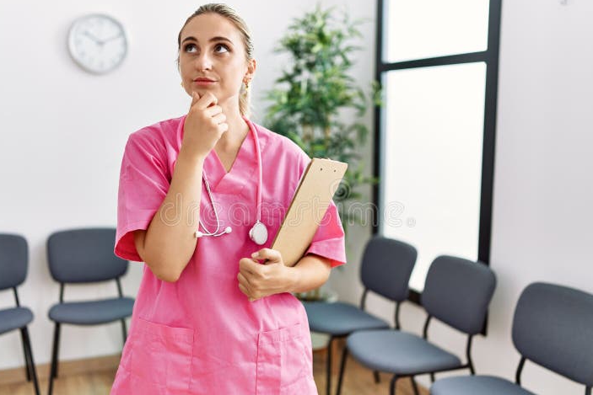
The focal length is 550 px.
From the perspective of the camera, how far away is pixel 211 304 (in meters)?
1.02

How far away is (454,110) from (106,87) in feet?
6.06

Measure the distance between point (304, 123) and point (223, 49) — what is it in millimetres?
2030

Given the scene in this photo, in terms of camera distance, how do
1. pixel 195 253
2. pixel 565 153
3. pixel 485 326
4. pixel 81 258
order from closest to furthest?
pixel 195 253 < pixel 565 153 < pixel 485 326 < pixel 81 258

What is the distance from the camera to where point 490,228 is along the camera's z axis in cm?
245

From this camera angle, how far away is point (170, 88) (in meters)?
3.16

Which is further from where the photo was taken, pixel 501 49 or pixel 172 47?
pixel 172 47

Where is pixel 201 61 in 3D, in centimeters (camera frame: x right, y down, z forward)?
(-17, -25, 101)

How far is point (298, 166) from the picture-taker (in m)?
1.18

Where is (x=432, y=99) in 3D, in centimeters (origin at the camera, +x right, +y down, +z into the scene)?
(70, -50, 287)

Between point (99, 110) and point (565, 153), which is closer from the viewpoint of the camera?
point (565, 153)

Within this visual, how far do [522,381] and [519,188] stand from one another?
0.80 metres

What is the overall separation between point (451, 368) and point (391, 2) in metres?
2.04

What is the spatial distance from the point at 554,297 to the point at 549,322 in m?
0.09

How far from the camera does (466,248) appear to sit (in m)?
2.68

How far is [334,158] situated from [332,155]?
0.07 metres

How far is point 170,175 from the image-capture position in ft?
3.46

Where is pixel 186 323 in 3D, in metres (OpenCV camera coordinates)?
(-0.20, 0.23, 1.02)

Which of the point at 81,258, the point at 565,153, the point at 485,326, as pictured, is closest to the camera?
the point at 565,153

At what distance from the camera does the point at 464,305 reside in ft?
7.66

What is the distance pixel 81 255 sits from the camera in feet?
9.74

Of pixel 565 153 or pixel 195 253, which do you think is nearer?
pixel 195 253

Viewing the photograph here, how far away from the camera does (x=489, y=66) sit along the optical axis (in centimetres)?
242
